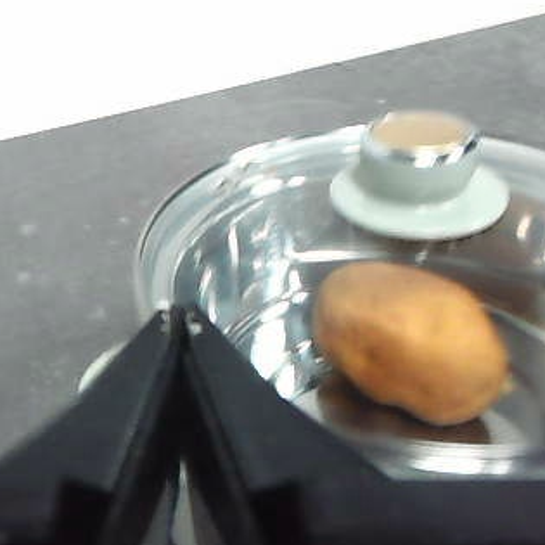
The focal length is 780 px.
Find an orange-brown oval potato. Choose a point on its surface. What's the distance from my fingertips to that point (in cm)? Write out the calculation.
Where the fingertips would meet: at (178, 329), depth ≈ 13.3 cm
Orange-brown oval potato: at (402, 329), depth ≈ 35.1 cm
Forward = object depth − fingertip depth = 35.1 − 13.3 = 21.8 cm
Right of the fingertips ≈ 10.0 cm
Down from the fingertips ≈ 4.4 cm
Distance = √(forward² + right² + down²) = √(21.8² + 10.0² + 4.4²) = 24.4 cm
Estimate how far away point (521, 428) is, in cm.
37.2
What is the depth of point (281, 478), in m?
0.077
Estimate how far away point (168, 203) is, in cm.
39.3
